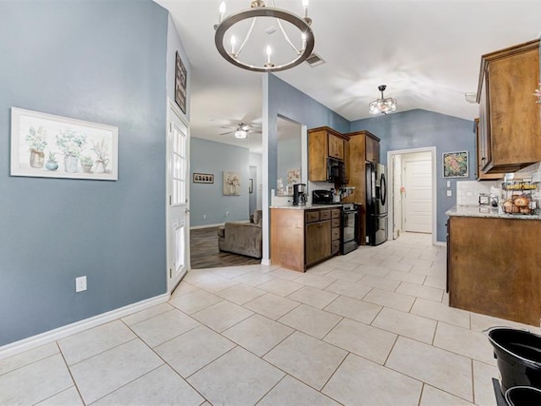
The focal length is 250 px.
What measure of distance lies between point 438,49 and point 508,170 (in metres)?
1.63

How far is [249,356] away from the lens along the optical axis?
66.0 inches

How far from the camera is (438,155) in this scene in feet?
18.3

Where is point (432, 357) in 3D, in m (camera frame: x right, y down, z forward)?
(1.08, 1.04, 1.69)

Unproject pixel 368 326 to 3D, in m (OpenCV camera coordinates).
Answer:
(0.81, 1.03, 2.08)

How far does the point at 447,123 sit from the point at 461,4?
394 cm

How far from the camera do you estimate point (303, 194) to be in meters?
4.26

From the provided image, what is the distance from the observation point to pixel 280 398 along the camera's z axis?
1324mm

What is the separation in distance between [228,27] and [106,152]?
1438 mm

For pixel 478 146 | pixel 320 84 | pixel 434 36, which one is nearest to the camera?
pixel 434 36

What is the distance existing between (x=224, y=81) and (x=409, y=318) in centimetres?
418

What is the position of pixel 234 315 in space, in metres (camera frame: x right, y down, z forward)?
(-0.34, 1.03, 2.25)

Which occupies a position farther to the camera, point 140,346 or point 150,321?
point 150,321

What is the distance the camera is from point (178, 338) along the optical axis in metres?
1.87

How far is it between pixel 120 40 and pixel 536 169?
3.87 m

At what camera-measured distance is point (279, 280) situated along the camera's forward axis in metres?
3.18

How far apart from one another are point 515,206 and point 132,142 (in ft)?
11.6

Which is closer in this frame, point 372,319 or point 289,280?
point 372,319

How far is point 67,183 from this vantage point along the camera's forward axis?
6.18 feet

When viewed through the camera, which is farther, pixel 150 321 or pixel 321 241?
pixel 321 241

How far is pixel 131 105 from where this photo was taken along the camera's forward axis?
89.4 inches

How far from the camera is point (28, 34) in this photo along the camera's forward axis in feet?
5.50

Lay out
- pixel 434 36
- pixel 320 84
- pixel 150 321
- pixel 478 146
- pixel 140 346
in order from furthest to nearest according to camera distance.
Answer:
pixel 320 84
pixel 478 146
pixel 434 36
pixel 150 321
pixel 140 346
